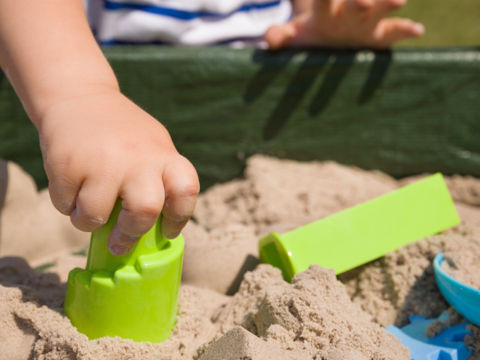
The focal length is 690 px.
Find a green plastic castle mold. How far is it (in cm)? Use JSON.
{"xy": [126, 287], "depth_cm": 29.7}
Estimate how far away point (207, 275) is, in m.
0.368
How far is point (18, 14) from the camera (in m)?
0.342
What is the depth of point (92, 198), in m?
0.276
